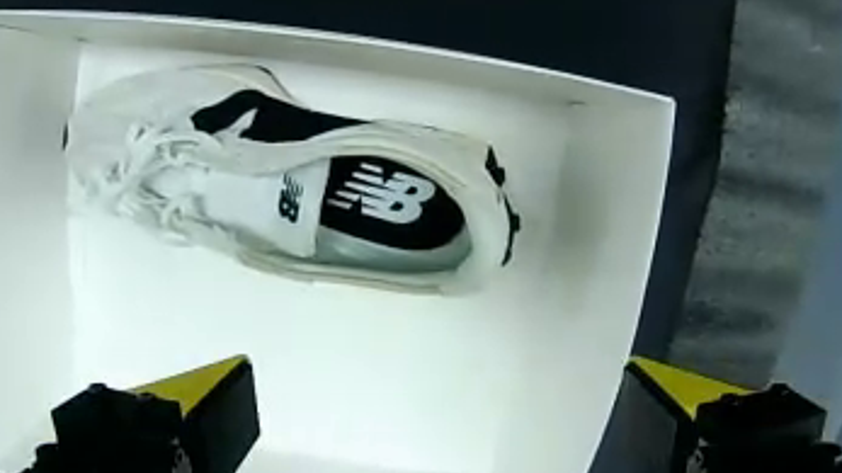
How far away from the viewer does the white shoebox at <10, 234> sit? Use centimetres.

about 25.9 centimetres

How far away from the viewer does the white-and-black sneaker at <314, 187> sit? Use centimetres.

about 24.7 centimetres

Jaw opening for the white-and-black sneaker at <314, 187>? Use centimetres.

about 8.7 centimetres

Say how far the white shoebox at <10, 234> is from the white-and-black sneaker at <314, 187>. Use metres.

about 0.237 metres

